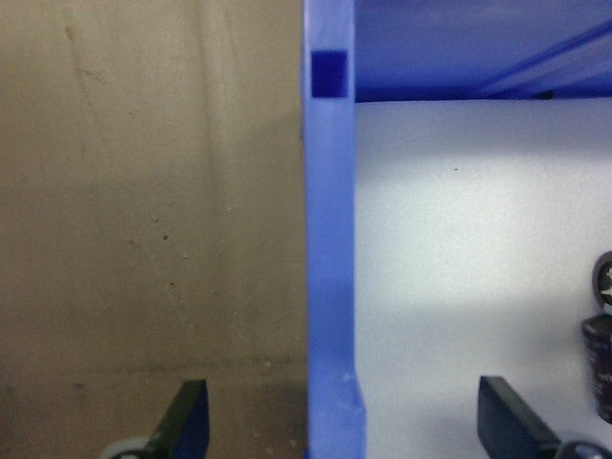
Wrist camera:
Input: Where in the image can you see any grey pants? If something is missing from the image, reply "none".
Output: none
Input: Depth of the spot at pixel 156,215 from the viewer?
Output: 23.5 cm
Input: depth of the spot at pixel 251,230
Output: 23.7 cm
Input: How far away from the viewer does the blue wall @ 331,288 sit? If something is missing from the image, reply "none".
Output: 10.2 cm
